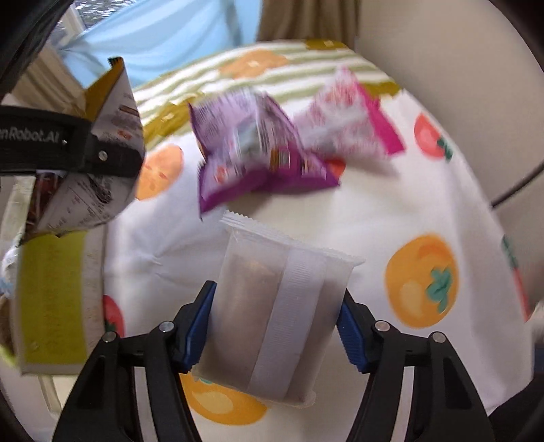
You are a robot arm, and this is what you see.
In the depth comparison of point (142, 296) and point (219, 79), the closer one is point (142, 296).
The distance from the camera to point (339, 245) is 18 centimetres.
Comparing point (304, 304) and point (356, 247), the smaller distance from the camera belongs to point (304, 304).
Of point (259, 61) and point (252, 292), the one farther from the camera is point (259, 61).
